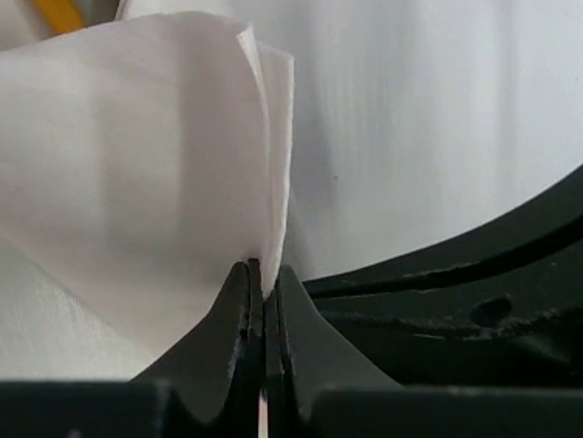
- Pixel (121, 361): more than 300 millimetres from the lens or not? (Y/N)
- N
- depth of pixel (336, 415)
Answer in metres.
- 0.036 metres
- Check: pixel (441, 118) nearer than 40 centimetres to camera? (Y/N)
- Y
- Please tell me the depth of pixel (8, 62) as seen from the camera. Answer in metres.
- 0.124 metres
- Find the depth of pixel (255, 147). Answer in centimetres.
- 13.8 centimetres
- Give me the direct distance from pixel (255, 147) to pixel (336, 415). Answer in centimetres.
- 10.6 centimetres
